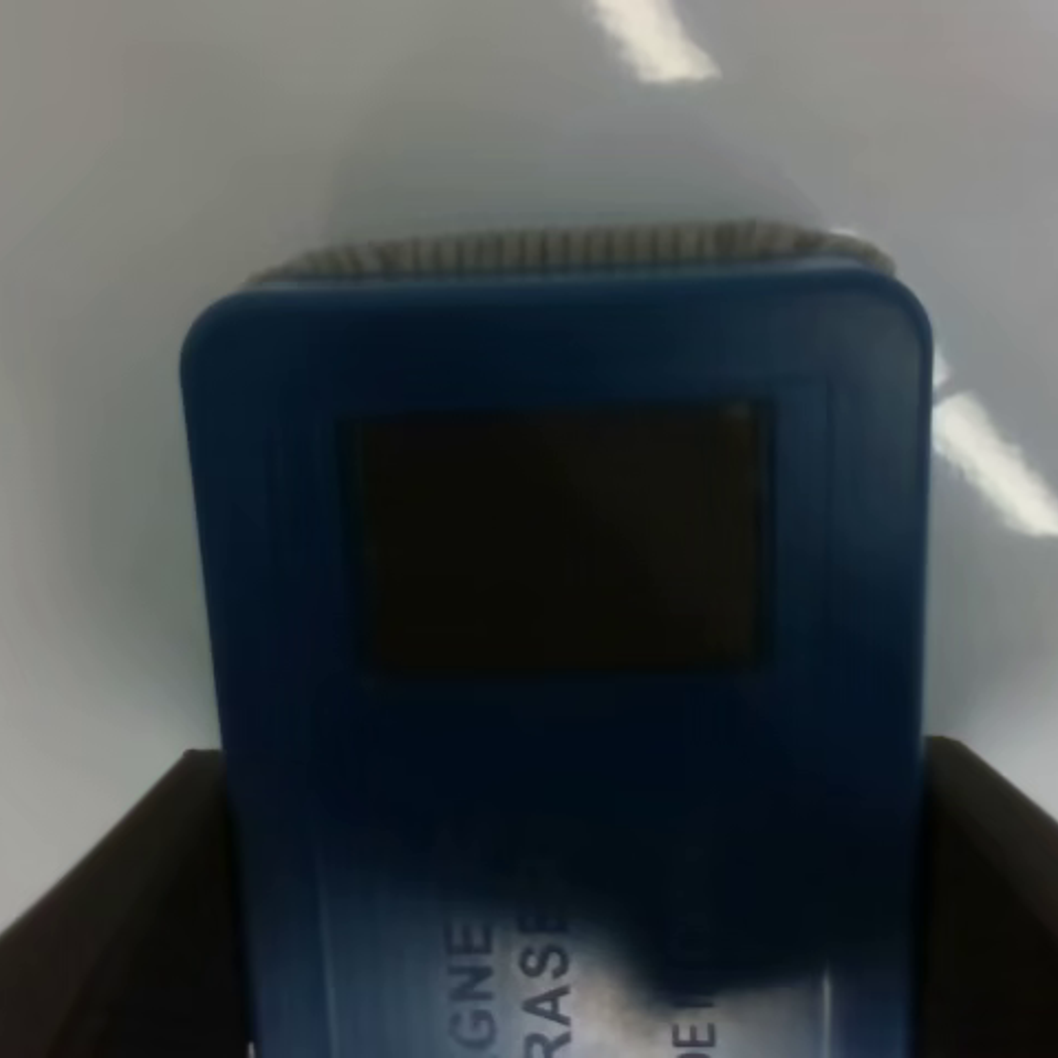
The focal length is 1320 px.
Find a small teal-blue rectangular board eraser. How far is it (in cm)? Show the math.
Location: (560, 549)
Edges: (214, 659), (918, 659)
Apparent span = 918 − 214 = 704 px
Actual span ≈ 5.2 cm
Distance = focal length × actual span ÷ apparent span = 1320 × 5.2 ÷ 704 = 9.8 cm
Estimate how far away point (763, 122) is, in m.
0.109
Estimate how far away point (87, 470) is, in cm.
11.6
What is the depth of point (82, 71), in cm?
11.0
